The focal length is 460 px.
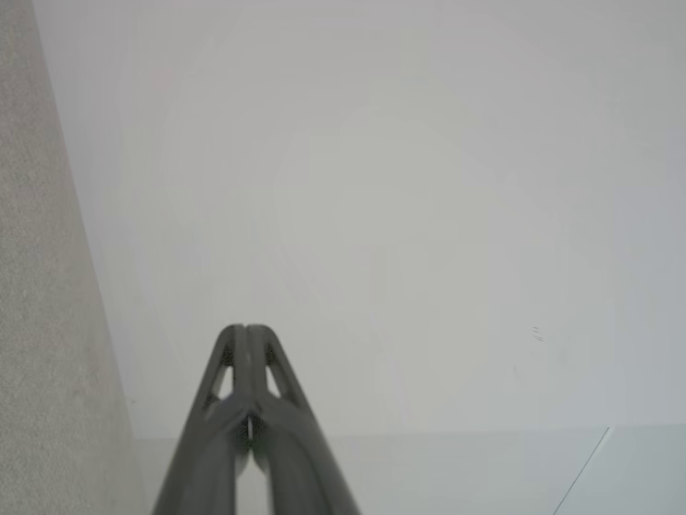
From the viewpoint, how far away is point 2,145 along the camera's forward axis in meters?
0.231

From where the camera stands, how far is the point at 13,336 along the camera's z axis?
232 millimetres

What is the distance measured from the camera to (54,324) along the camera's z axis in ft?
0.943

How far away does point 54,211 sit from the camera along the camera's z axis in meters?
0.299

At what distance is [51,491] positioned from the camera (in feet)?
0.896

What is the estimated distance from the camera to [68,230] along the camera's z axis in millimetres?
333

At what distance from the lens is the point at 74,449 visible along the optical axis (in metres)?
0.312

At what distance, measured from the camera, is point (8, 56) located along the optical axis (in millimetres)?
244
